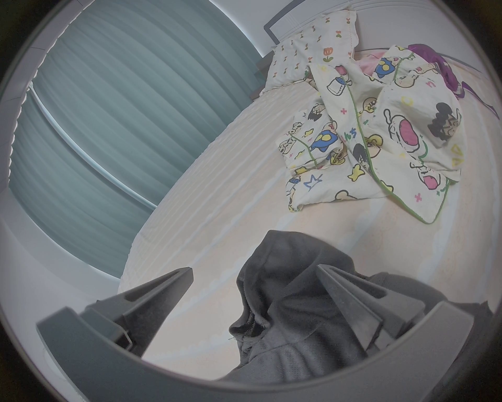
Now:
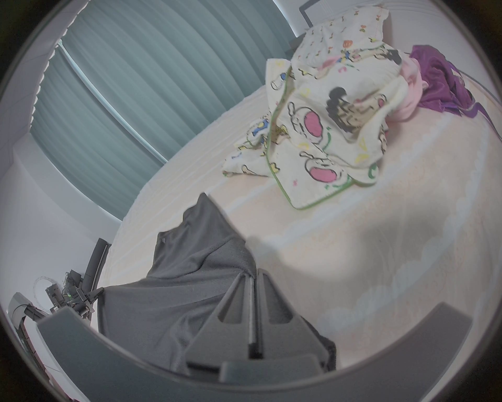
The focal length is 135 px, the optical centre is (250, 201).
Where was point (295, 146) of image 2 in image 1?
[398, 157]
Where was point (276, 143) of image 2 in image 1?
[370, 156]
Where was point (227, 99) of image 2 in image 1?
[206, 128]
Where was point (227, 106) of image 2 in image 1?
[207, 136]
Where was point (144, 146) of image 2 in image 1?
[127, 193]
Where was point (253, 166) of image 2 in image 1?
[353, 190]
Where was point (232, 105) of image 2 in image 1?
[214, 135]
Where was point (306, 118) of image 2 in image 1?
[401, 127]
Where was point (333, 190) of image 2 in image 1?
[443, 195]
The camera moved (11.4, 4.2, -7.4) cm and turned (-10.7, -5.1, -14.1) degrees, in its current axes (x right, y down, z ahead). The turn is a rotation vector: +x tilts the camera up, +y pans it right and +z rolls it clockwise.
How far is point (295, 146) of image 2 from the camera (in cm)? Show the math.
Same point in image 1: (398, 157)
Lens distortion: too large to triangulate
Estimated depth ≈ 14.2 cm
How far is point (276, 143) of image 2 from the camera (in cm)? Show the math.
Same point in image 1: (370, 156)
Lens distortion: too large to triangulate
Estimated depth ≈ 16.5 cm
